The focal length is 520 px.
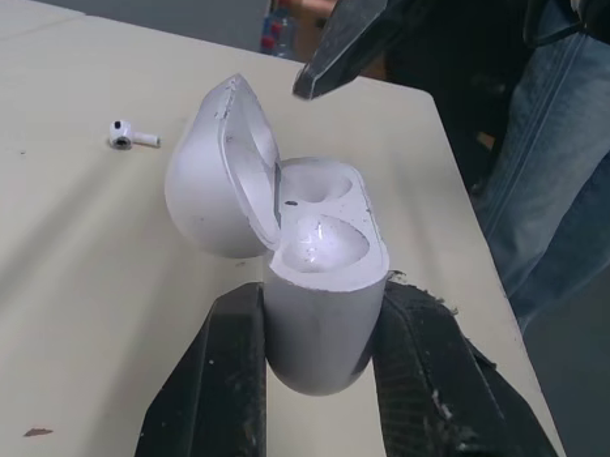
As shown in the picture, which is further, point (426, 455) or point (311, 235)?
point (311, 235)

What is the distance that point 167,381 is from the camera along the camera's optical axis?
0.067 metres

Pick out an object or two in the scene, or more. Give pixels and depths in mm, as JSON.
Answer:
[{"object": "earbud case", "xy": [320, 295], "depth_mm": 75}, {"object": "counter", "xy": [16, 323], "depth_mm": 170}]

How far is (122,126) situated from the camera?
11.95 inches

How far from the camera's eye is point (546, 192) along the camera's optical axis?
0.819 metres

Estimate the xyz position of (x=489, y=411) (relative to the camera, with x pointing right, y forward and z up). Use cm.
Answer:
(2.2, 6.3, -2.2)

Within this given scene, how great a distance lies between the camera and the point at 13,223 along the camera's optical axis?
0.714ft

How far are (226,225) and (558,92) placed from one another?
77.5cm

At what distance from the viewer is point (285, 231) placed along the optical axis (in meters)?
0.089

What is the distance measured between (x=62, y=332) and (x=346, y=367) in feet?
0.420

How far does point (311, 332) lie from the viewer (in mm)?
78

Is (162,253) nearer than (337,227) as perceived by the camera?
No

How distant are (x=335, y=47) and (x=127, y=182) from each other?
0.623 ft

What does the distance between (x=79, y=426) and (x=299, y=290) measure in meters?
0.105

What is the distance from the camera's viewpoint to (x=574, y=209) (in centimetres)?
89.8

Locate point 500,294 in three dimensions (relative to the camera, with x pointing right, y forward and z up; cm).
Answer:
(9.7, 25.8, -3.3)

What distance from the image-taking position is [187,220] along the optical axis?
8.4 cm

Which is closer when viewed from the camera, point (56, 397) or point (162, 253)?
point (56, 397)
